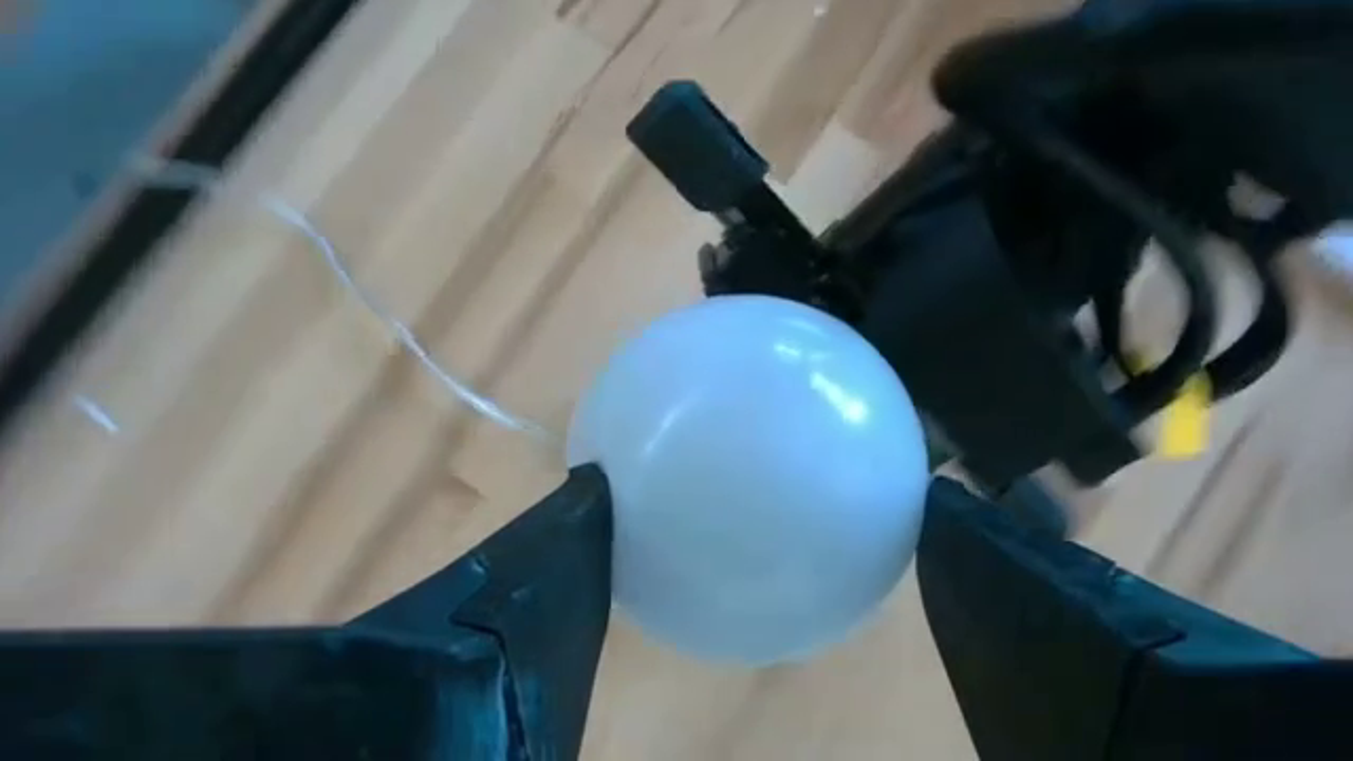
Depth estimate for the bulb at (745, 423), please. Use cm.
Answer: 9.5cm
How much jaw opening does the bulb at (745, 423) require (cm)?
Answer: 4.6cm
